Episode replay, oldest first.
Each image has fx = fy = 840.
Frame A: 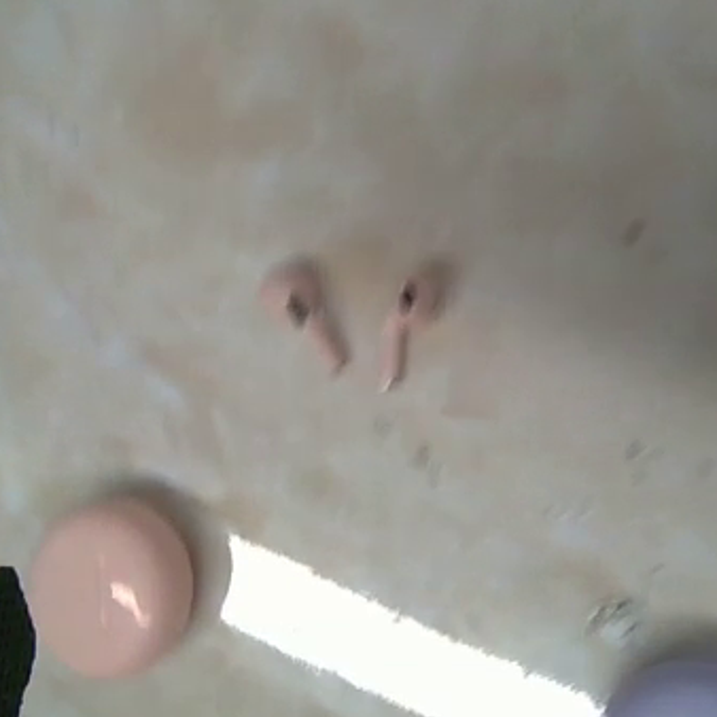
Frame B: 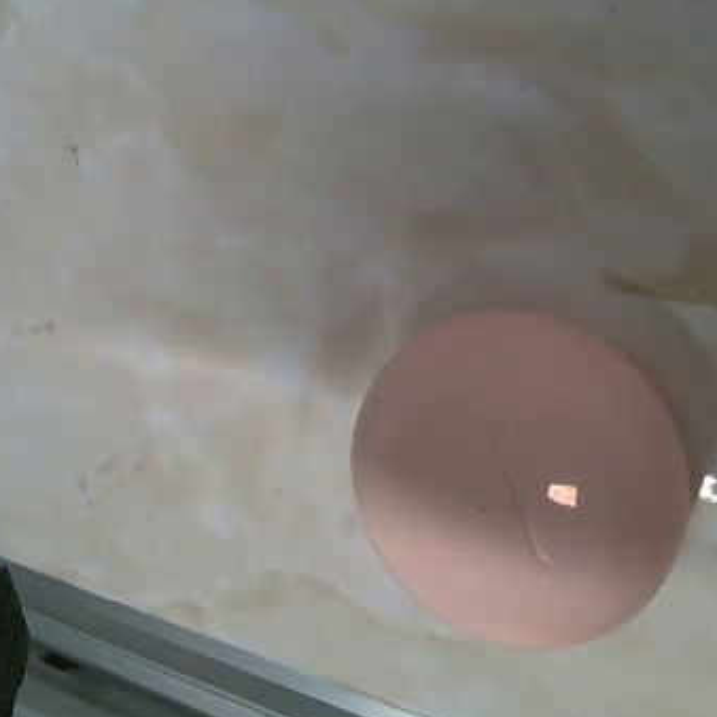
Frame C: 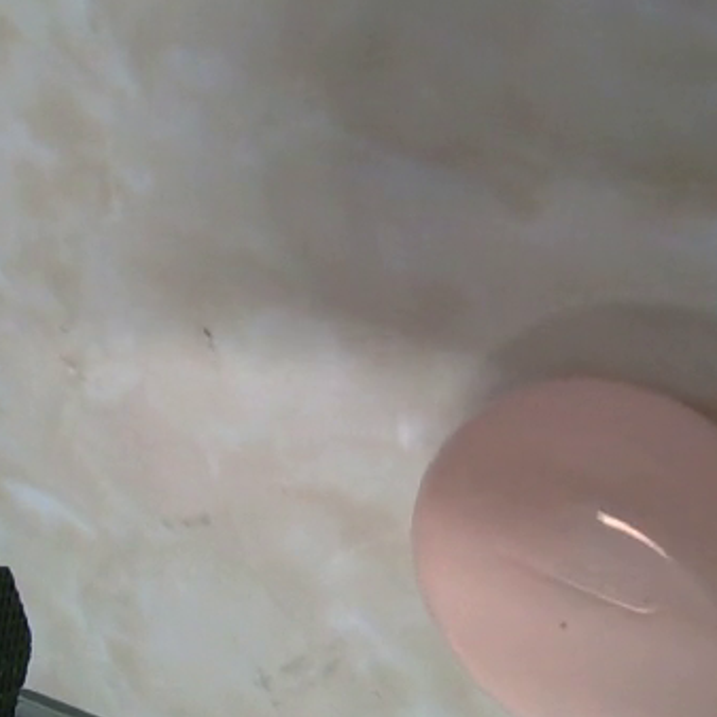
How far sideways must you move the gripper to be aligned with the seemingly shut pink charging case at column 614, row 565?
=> Right: 2.3 cm
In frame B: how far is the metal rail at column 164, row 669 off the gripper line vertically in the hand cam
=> Down: 7.9 cm
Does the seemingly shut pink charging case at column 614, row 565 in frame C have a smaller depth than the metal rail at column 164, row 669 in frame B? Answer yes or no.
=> Yes
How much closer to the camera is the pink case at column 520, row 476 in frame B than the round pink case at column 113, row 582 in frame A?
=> 11.5 cm
